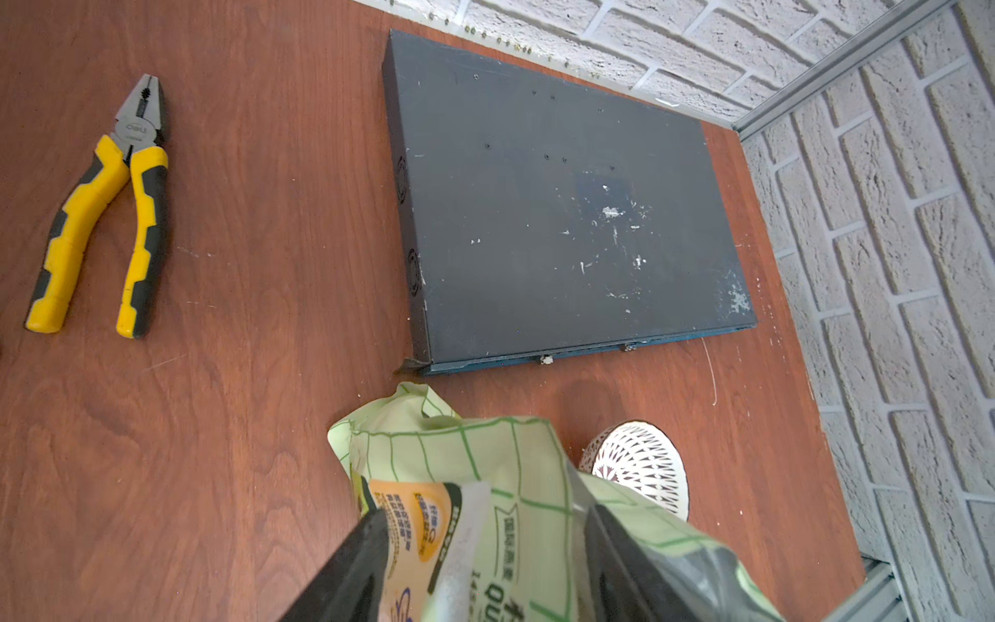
whats the distance gripper tips -> the dark grey slab
Use cm. No need to be exact. Don't use digits. -> twenty-nine centimetres
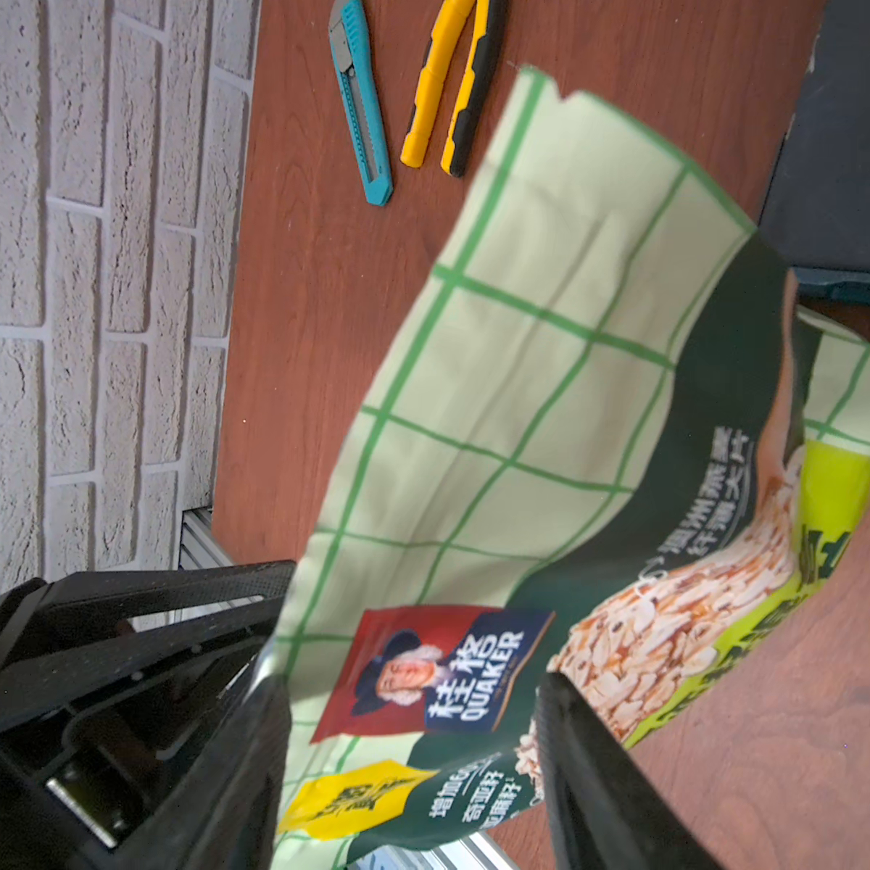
whats the distance gripper tips -> the oat pouch
Use cm. No need to be exact. Don't use digits. -> six centimetres
